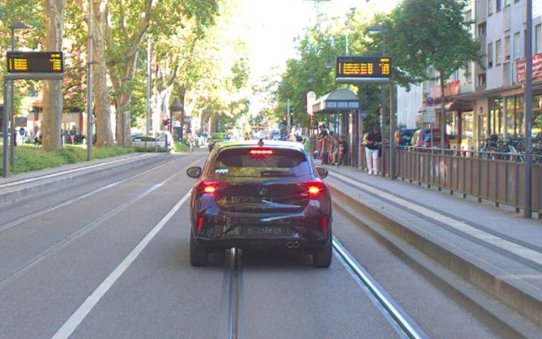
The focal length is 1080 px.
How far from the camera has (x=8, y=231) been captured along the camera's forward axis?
56.6 feet

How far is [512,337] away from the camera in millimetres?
8149

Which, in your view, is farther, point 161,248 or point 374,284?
point 161,248

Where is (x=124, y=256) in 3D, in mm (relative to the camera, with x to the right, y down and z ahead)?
(-1847, 1036, 13678)

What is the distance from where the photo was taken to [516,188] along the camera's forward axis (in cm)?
1867

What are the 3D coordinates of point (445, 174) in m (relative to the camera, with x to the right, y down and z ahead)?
(4.01, 0.12, 25.06)

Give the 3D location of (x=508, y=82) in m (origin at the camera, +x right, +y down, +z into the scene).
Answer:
(12.24, -4.30, 55.90)

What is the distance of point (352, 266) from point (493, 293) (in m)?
3.42

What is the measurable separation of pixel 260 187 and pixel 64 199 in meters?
14.5

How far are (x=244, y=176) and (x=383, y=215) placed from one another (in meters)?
5.50

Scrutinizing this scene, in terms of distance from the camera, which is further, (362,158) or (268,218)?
(362,158)

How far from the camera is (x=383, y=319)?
30.4 feet

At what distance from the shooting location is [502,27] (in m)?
57.2

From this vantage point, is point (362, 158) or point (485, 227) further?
point (362, 158)

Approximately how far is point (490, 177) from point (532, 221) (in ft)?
15.4

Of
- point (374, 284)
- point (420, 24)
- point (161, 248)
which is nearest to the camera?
point (374, 284)

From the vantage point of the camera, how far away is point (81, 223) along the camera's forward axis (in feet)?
61.4

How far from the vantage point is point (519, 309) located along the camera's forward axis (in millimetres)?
8831

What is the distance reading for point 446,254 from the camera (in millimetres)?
12025

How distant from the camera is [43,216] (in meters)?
20.3

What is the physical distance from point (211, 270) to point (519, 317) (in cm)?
473

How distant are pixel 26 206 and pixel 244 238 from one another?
11.5 meters

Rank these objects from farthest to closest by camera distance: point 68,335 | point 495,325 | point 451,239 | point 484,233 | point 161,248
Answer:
point 161,248 > point 484,233 > point 451,239 > point 495,325 > point 68,335
